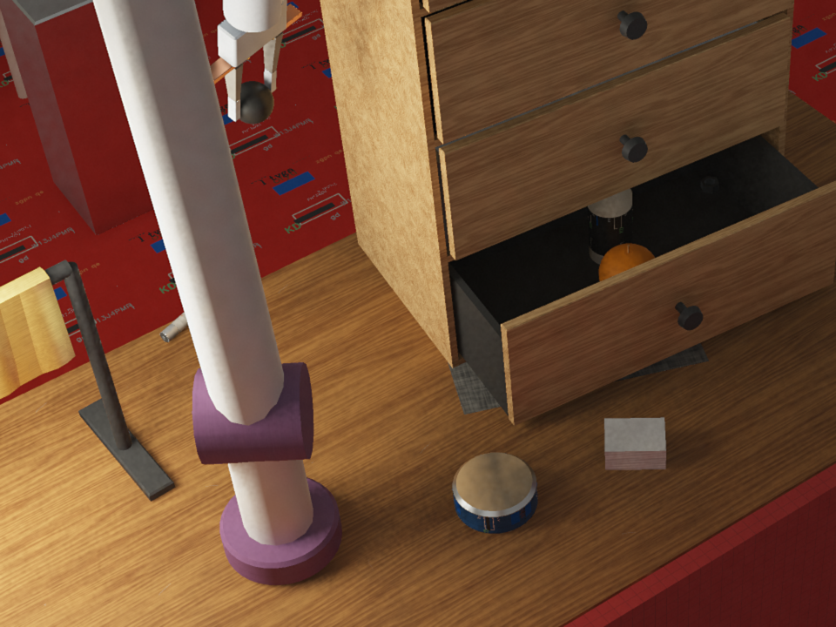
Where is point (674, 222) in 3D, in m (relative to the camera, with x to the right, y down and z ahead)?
(0.300, -0.106, 2.065)

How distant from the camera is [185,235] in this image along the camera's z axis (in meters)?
1.43

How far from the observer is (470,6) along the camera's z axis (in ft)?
5.37

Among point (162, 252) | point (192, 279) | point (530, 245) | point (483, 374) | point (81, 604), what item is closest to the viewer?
point (192, 279)

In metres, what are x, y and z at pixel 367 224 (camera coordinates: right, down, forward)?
(-0.059, -0.103, 2.038)

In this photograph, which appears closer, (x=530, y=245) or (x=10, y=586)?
(x=10, y=586)

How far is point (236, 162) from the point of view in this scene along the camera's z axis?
3.53m

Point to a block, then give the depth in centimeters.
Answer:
(635, 443), 180.3 centimeters

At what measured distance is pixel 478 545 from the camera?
176.4cm

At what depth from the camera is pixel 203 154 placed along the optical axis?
1.37m

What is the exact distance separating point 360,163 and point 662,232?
367 millimetres

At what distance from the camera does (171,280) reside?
10.798ft

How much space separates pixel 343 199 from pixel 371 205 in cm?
142.8

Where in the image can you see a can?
[495, 493]

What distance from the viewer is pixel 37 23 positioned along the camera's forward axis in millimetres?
3064

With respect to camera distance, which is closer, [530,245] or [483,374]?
[483,374]

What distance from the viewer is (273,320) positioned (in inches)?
79.72

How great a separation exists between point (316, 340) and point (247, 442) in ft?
1.26

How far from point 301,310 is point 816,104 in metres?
1.77
